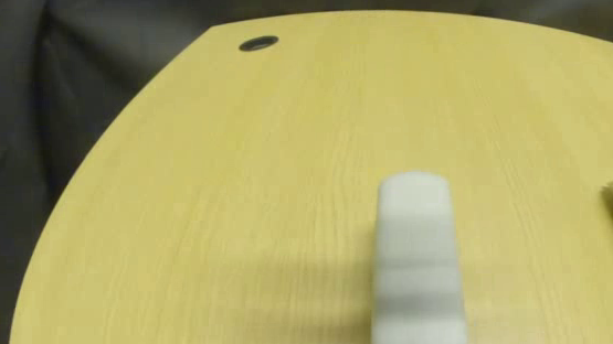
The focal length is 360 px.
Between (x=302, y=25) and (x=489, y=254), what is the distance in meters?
0.533

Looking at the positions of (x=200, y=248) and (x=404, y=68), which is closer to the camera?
(x=200, y=248)

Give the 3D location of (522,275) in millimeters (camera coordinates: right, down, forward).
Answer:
(138, 74, 187)

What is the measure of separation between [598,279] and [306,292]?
0.204 meters

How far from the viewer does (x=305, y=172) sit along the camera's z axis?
30.1 centimetres

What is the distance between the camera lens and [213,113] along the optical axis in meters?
0.401

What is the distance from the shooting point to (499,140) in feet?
0.973

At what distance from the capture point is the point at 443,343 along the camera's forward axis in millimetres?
100

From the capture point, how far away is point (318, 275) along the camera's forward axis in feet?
0.735

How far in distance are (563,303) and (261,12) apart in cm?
70.5

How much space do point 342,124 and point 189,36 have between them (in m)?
0.526

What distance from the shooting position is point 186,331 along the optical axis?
0.210 meters

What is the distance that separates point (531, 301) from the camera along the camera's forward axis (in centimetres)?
17.1

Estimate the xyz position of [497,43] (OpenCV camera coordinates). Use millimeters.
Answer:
(277, -248, 470)

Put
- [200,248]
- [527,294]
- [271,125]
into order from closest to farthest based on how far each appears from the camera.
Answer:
1. [527,294]
2. [200,248]
3. [271,125]

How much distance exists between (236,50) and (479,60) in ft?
1.195

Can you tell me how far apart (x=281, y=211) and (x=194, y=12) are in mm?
587

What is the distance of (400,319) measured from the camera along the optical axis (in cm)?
11.1

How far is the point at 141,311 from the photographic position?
0.228 meters

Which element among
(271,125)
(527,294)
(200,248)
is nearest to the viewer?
(527,294)

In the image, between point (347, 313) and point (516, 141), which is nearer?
point (347, 313)

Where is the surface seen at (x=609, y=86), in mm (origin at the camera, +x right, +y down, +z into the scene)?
(417, -173, 366)
